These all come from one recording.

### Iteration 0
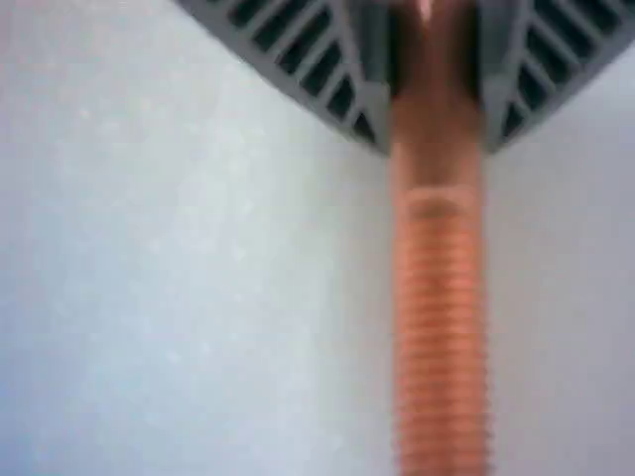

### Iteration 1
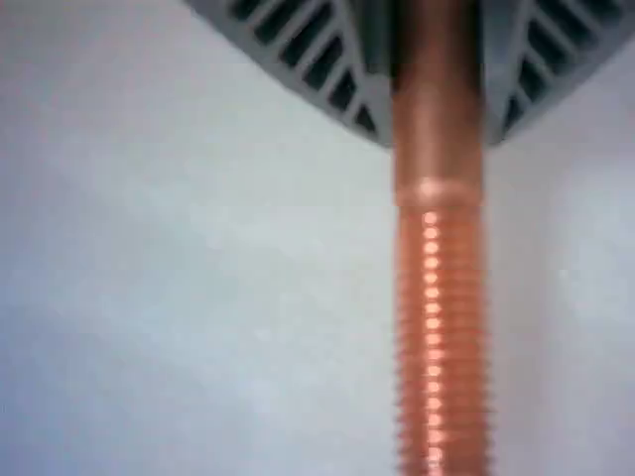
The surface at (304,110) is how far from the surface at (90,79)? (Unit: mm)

53

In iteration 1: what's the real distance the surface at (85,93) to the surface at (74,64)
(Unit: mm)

7

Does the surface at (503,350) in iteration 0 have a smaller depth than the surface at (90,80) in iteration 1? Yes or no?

no

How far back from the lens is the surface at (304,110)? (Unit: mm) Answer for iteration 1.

119

